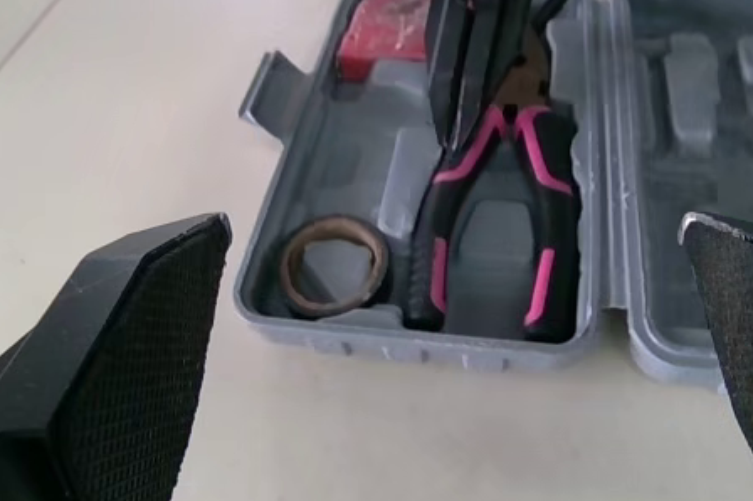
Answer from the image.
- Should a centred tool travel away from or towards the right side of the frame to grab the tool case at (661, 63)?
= towards
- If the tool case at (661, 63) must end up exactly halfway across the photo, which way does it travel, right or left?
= left
